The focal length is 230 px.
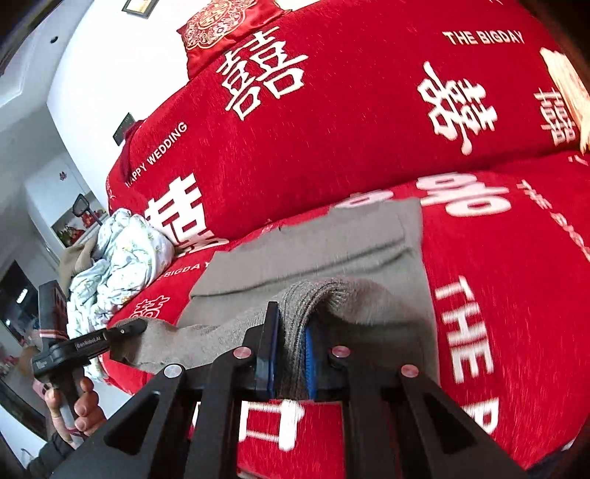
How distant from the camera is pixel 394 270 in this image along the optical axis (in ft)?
0.791

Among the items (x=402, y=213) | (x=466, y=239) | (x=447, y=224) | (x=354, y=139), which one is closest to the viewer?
(x=466, y=239)

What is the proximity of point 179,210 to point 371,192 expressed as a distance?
609 millimetres

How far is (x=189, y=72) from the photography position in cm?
51.2

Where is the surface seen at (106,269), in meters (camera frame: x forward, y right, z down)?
(0.684, -0.726, 0.070)

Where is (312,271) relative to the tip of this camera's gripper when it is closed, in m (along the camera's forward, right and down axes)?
(0.169, 0.029, -0.011)

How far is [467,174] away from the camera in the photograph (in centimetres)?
35.1

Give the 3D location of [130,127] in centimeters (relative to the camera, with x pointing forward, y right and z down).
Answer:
(72.2, -71.9, -56.6)

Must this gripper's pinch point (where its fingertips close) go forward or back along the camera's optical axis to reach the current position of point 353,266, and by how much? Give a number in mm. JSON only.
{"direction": "forward", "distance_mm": 142}

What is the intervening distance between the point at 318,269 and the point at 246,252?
22.4 cm

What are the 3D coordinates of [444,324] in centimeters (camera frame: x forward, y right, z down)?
(16.4, 14.2, 6.6)

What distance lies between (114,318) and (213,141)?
686 mm

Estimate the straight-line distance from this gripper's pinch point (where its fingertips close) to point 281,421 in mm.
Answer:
139

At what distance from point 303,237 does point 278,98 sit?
0.330 meters

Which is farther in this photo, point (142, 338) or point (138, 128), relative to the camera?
point (138, 128)

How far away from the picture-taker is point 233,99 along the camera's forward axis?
0.479 meters

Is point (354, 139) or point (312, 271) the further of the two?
point (354, 139)

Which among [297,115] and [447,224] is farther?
[297,115]

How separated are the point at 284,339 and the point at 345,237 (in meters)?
0.275

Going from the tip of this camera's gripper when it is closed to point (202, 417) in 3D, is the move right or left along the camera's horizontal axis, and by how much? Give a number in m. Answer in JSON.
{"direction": "left", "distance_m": 0.025}

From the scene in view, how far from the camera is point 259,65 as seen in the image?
41.2cm

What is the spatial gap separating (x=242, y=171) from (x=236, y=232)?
0.199 metres

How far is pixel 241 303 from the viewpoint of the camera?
340mm

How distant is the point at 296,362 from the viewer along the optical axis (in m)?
0.090

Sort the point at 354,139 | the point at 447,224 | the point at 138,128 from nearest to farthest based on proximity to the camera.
the point at 447,224, the point at 354,139, the point at 138,128

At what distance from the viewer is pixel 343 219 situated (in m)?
0.401

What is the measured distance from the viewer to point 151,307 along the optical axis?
0.527 m
